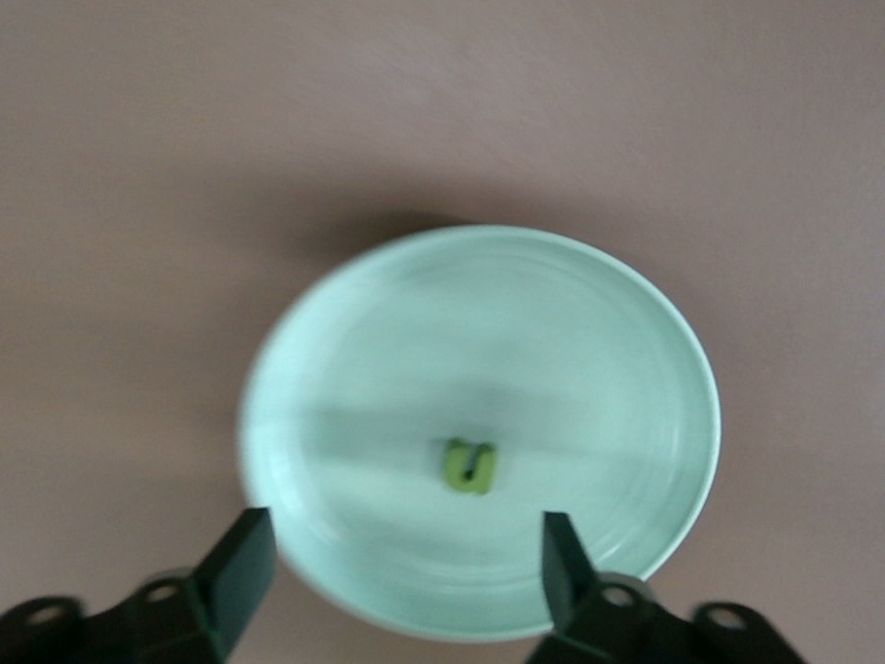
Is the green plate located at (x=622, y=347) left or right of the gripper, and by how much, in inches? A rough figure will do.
right: 3

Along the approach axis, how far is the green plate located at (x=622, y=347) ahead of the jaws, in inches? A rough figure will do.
3

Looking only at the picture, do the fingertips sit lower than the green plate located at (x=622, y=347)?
yes

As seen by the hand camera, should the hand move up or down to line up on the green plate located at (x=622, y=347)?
up

